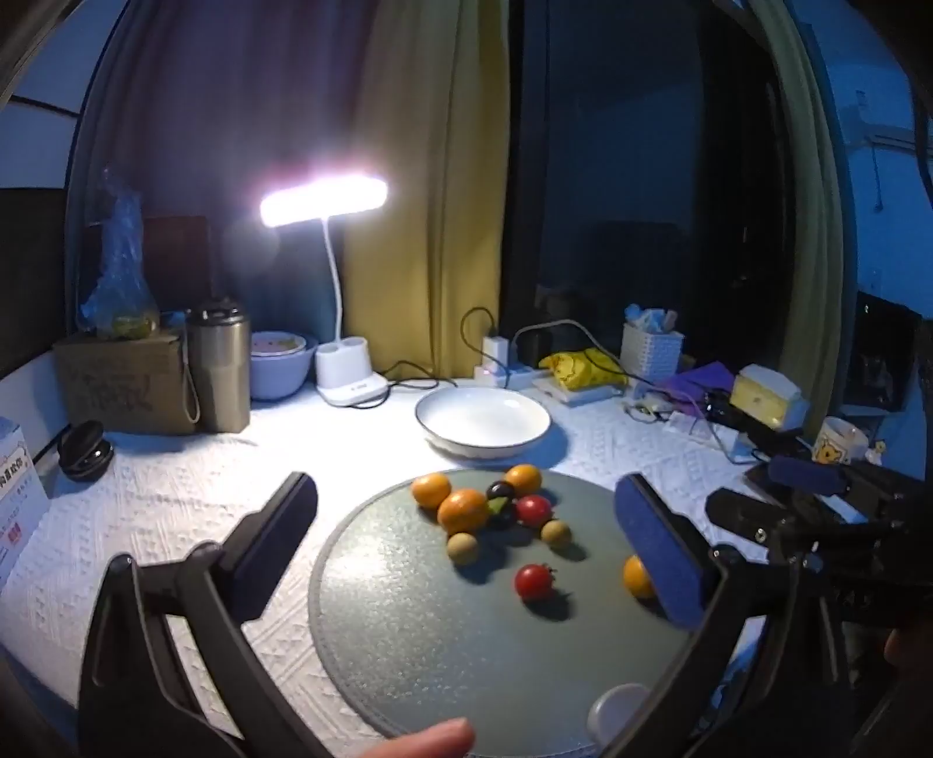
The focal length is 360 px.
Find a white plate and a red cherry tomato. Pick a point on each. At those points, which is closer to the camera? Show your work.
White plate: pixel (471, 422), depth ≈ 48.7 cm
Red cherry tomato: pixel (532, 580), depth ≈ 21.8 cm
Depths: 21.8 < 48.7
Answer: red cherry tomato
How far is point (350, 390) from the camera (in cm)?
53.6
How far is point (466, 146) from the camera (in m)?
0.482
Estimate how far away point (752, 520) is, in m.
0.109
